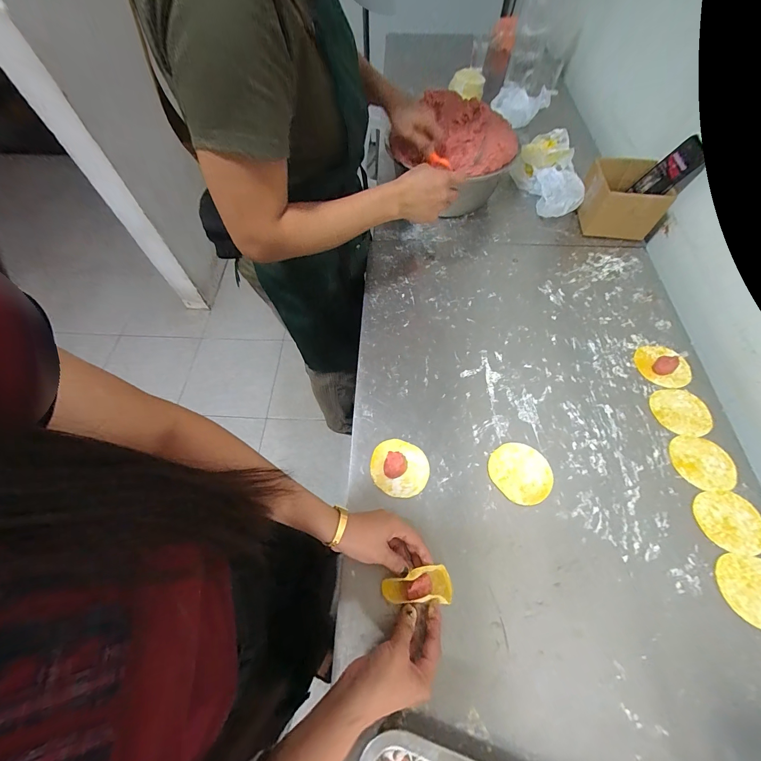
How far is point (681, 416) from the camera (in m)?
0.547
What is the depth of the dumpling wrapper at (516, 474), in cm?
50.5
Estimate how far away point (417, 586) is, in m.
0.404
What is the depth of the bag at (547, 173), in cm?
79.1
